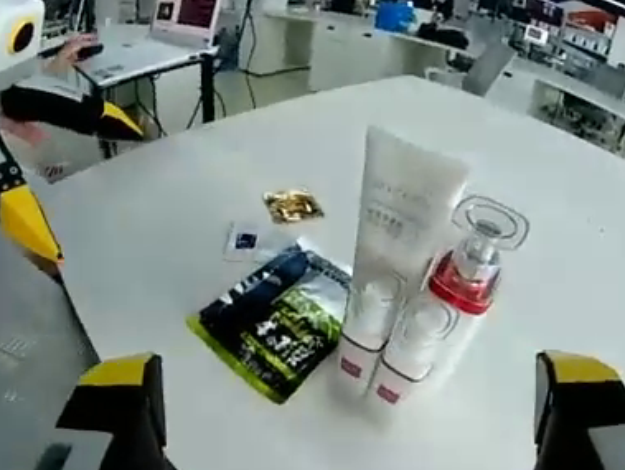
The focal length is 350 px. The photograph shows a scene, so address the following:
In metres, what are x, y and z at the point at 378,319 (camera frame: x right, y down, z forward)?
(0.035, 0.045, 0.182)

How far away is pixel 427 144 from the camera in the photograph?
0.625 meters

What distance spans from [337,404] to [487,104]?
3.300 feet

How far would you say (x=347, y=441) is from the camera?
0.220 meters

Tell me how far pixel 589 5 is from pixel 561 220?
5.375 metres

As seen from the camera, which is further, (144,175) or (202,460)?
(144,175)

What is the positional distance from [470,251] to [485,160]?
51.8 cm

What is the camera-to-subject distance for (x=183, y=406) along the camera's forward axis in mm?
232

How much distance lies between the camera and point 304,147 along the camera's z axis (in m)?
0.580

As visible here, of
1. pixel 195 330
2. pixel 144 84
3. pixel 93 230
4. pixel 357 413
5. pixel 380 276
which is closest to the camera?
pixel 380 276

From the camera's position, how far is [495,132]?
726 mm

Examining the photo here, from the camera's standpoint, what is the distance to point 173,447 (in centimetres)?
20.5

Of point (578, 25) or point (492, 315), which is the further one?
point (578, 25)

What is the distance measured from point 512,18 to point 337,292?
5100mm

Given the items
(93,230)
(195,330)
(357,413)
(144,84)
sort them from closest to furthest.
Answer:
(357,413) → (195,330) → (93,230) → (144,84)

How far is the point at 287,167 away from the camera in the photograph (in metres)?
0.520

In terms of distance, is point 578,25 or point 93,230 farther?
point 578,25

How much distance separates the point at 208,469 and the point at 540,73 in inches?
110.43

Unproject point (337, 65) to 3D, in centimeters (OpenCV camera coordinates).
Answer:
(18.7, -143.8, 271.8)

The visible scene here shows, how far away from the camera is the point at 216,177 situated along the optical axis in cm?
48.7

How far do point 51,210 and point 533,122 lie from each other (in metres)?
1.160

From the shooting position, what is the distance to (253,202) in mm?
443

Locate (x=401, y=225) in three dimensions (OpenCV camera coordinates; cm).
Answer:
(4.7, -0.5, 18.3)
